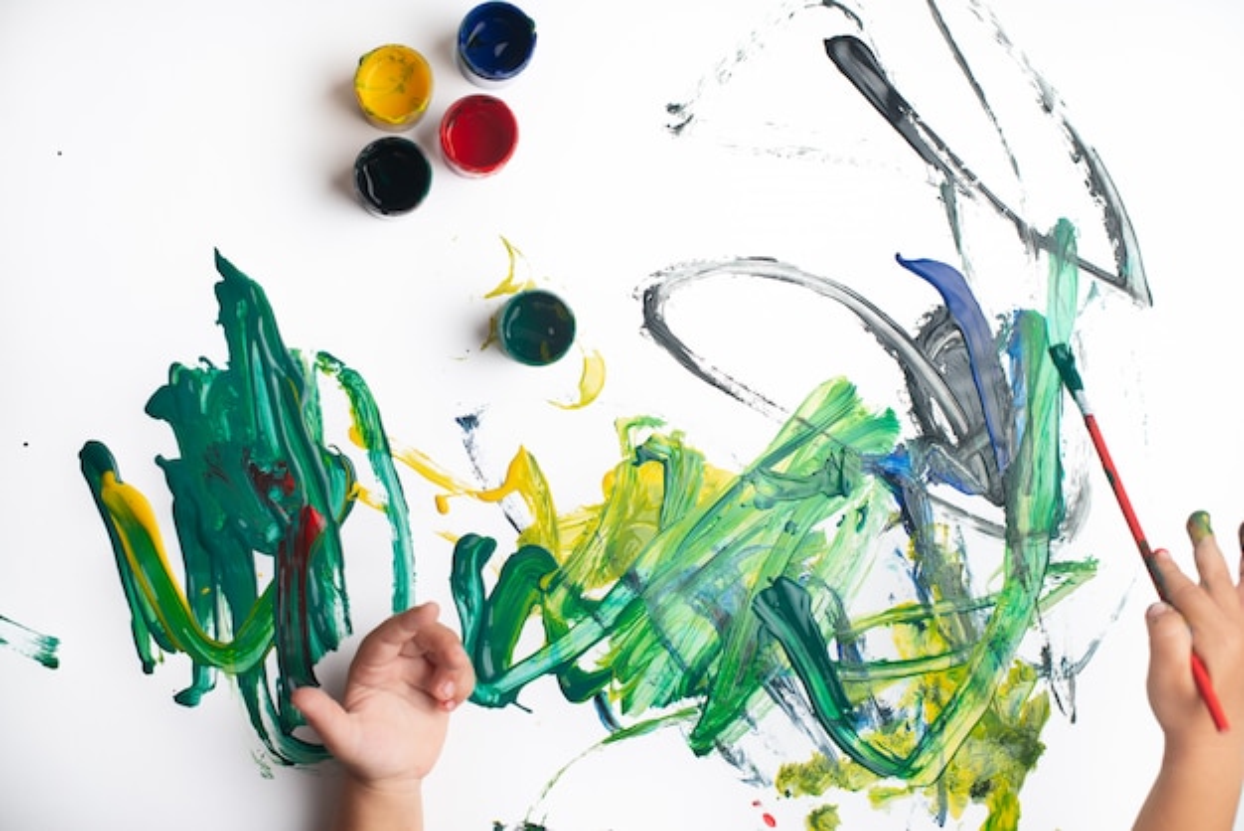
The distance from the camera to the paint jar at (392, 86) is 0.59 m.
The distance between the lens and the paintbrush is 0.63 m.
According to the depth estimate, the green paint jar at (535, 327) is 0.59 m from the camera.
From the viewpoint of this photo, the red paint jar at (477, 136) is 0.59 m away.
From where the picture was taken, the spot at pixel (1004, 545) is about 0.63 m away.
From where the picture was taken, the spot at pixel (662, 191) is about 0.61 m away.
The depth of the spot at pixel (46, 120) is 0.58 m.
